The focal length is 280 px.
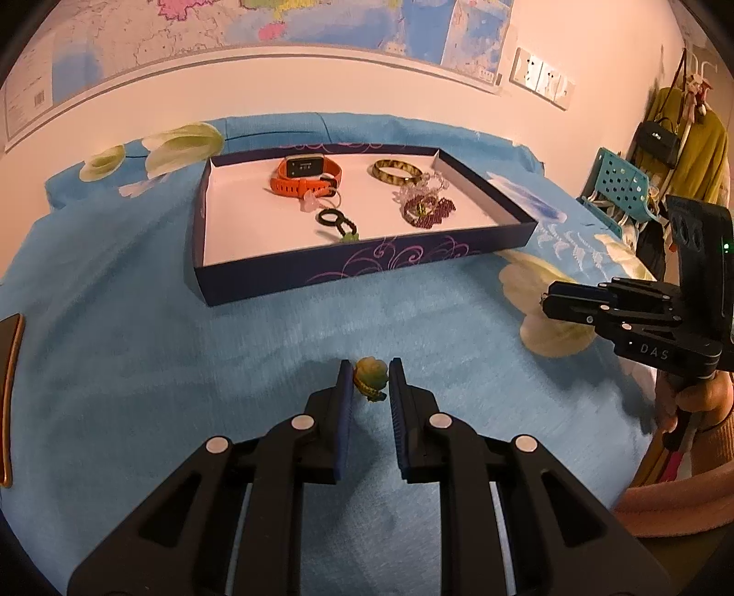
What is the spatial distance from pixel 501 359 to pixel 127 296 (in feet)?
0.837

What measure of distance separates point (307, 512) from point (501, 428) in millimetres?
108

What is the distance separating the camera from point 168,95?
0.233 metres

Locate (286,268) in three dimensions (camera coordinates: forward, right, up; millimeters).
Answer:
(158, -48, 16)

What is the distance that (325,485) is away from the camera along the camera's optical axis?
0.101 m

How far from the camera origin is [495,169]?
1.414 feet

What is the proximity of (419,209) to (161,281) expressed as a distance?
226 mm

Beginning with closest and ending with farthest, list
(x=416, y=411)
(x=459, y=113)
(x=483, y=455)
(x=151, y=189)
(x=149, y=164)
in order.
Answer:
(x=483, y=455) → (x=416, y=411) → (x=151, y=189) → (x=149, y=164) → (x=459, y=113)

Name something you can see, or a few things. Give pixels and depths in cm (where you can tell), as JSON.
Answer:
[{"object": "green bead ring", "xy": [372, 377]}, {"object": "purple beads", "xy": [429, 211], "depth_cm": 26.2}, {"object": "orange watch", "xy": [308, 177]}, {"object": "bangle", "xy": [397, 171]}, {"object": "blue cloth", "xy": [138, 367], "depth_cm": 11.5}, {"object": "navy tray", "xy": [367, 271], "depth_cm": 19.1}]

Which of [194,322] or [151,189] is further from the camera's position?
[151,189]

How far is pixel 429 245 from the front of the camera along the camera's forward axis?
197 millimetres

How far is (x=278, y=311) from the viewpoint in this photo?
6.32 inches

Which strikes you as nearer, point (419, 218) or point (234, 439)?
point (234, 439)

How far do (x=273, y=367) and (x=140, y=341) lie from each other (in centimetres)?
8.8

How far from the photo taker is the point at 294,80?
0.303m

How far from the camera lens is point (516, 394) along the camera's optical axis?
0.481 feet

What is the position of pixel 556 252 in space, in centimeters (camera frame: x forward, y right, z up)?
(27.2, 21.7, 5.0)

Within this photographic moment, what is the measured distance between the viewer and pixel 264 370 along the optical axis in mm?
134
